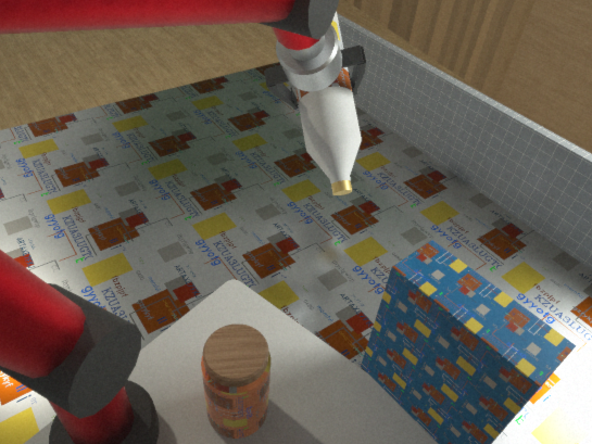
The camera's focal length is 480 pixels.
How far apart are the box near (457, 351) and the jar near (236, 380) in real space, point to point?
~8.3 inches
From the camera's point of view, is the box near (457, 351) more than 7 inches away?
yes
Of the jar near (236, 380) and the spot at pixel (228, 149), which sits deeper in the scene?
the spot at pixel (228, 149)
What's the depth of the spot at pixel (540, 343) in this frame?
~16.6 inches
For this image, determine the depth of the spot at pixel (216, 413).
~19.5 inches
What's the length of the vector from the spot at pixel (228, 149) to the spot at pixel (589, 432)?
~28.3 inches
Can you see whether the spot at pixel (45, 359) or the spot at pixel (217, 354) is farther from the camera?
the spot at pixel (217, 354)
